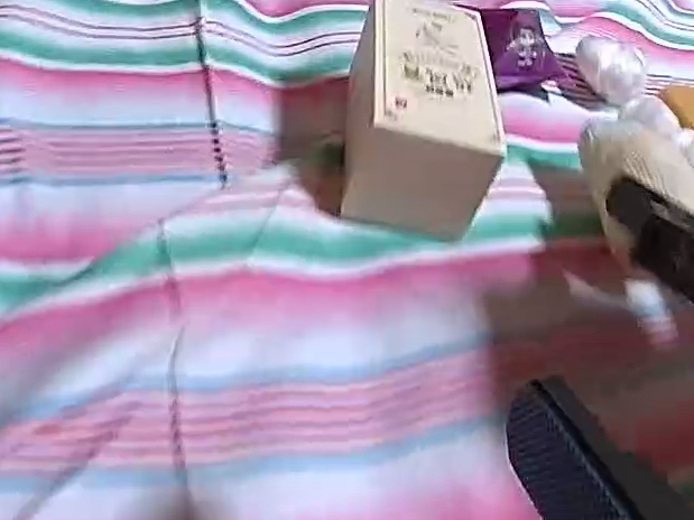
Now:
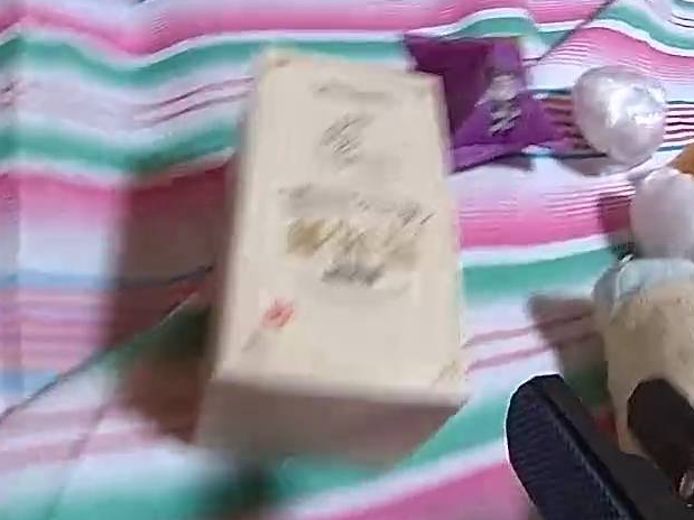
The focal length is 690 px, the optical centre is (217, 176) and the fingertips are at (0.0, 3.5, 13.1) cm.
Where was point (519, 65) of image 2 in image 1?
[538, 28]
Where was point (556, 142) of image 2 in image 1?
[565, 80]
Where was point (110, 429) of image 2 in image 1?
[292, 194]
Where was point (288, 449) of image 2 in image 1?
[398, 224]
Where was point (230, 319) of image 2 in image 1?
[376, 104]
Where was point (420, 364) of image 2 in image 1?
[480, 132]
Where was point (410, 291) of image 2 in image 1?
[471, 102]
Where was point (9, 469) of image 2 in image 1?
[228, 210]
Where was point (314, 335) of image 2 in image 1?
[421, 113]
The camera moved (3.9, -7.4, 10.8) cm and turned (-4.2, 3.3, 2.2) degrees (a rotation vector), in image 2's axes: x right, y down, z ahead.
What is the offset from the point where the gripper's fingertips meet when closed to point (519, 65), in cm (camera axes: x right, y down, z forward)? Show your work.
Same point in image 1: (538, 28)
Lens distortion: too large to triangulate
Depth ≈ 23.7 cm
Right of the camera ≈ 11.2 cm
Down from the camera ≈ -4.2 cm
From the fingertips = (right, down, depth) - fingertips = (11.2, -4.2, 23.7) - (0.0, 3.5, 13.1) = (11.2, -7.7, 10.6) cm
If I closed now, would that point be between the fingertips? no
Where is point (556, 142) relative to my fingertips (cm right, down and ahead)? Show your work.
Same point in image 1: (565, 80)
Lens distortion: too large to triangulate
Depth ≈ 24.2 cm
Right of the camera ≈ 13.0 cm
Down from the camera ≈ -1.3 cm
From the fingertips = (right, down, depth) - fingertips = (13.0, -1.3, 24.2) - (0.0, 3.5, 13.1) = (13.0, -4.8, 11.1) cm
If I closed now, would that point be between the fingertips? no
